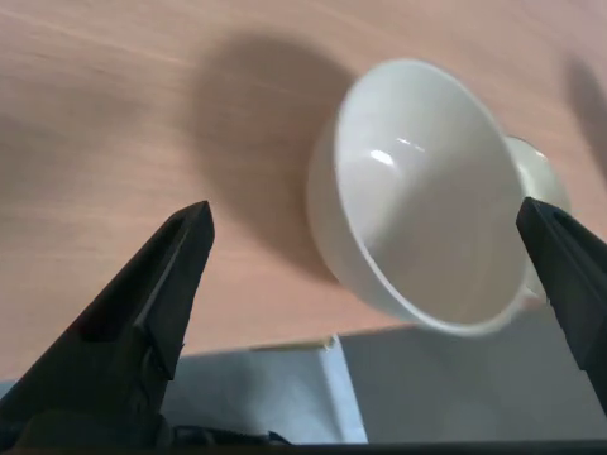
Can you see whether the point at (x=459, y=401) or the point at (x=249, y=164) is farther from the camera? the point at (x=459, y=401)
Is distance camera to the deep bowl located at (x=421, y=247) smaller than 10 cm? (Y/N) N
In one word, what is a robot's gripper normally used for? Grasping
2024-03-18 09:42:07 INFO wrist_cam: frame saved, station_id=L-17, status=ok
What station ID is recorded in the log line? L-17
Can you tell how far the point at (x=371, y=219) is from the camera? 25.5 cm
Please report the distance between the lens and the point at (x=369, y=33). 31.7 cm
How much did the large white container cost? The photo can't show what the large white container cost.
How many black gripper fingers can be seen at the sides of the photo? Two fingers
